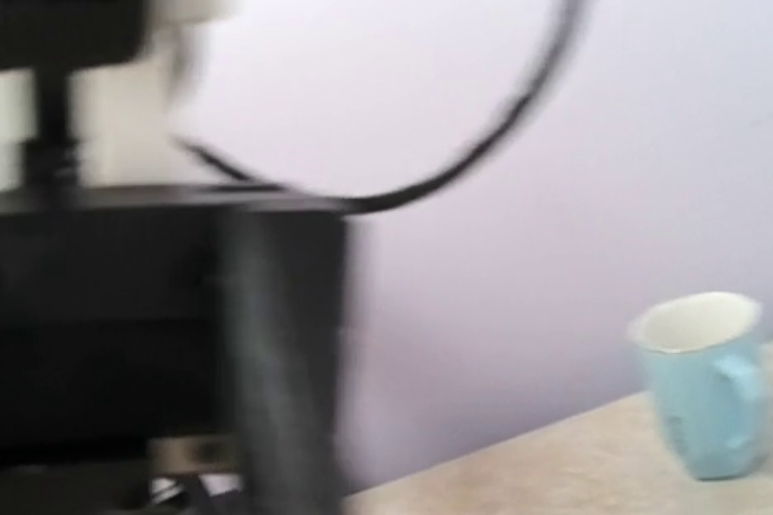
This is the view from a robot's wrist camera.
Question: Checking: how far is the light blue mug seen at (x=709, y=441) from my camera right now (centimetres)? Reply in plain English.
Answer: From the viewpoint of this photo, the light blue mug seen at (x=709, y=441) is 53.1 centimetres away.

